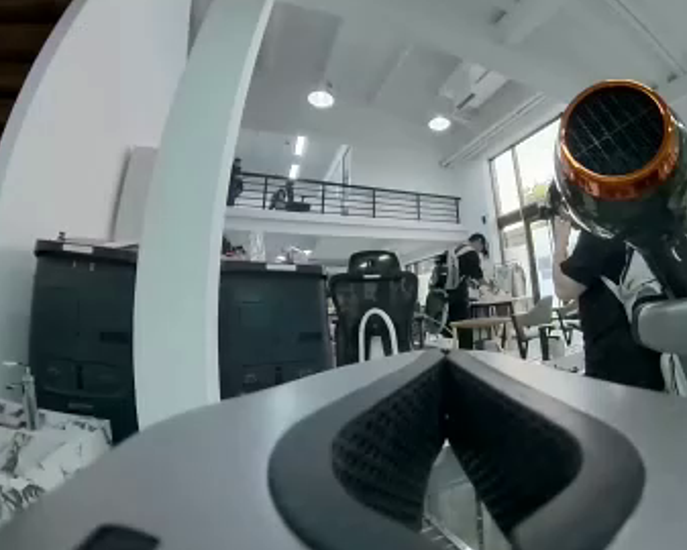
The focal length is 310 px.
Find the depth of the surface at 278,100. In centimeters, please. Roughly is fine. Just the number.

607

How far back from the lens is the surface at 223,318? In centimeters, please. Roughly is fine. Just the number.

132

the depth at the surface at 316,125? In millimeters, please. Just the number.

6373

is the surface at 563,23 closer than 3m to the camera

Yes.

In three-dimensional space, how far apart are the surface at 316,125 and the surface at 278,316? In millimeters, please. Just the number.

6023

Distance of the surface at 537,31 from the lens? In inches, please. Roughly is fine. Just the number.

55

